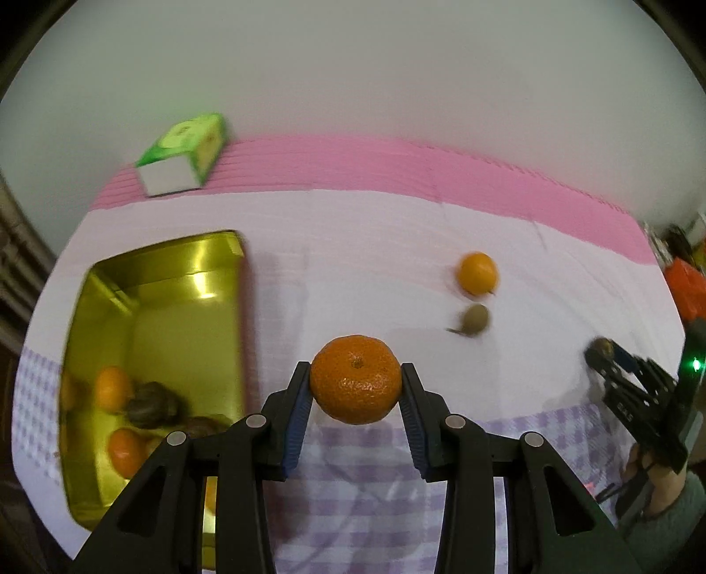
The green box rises 64 mm from the table.
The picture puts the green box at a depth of 251 mm.
